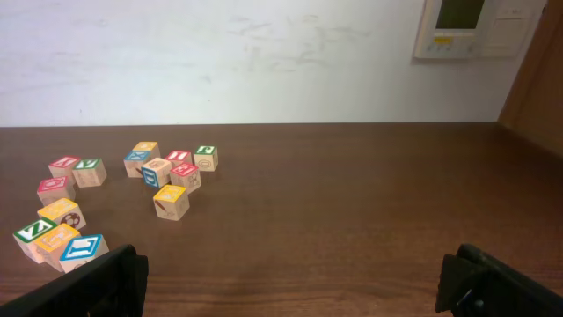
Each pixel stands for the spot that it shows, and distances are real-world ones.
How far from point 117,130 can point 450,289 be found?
2.090ft

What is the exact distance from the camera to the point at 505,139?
588mm

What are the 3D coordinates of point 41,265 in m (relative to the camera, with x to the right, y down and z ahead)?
(-0.247, 0.112, 0.295)

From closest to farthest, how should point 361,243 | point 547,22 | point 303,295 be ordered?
point 303,295 → point 361,243 → point 547,22

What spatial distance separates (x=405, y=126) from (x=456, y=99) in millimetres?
129

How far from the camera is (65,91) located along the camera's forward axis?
1.855ft

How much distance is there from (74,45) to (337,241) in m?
0.58

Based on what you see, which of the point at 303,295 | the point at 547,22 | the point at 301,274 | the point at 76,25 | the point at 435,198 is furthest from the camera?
the point at 547,22

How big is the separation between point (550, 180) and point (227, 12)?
61.5 cm

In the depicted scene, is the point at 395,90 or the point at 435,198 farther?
the point at 395,90

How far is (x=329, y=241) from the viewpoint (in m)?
0.33

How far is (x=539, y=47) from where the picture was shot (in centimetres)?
57.0

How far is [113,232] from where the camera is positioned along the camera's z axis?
0.34 metres

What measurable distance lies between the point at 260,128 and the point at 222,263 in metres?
0.35

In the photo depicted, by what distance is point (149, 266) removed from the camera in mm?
298

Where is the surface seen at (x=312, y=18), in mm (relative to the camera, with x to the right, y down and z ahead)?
(63, -261, 535)

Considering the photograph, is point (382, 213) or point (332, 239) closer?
point (332, 239)

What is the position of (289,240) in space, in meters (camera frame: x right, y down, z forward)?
(0.013, 0.096, 0.332)

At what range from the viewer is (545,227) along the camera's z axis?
1.182 feet

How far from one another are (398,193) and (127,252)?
0.40 m

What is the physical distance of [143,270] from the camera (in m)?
0.10

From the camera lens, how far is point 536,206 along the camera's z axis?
396 mm

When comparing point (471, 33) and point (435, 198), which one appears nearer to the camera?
point (435, 198)
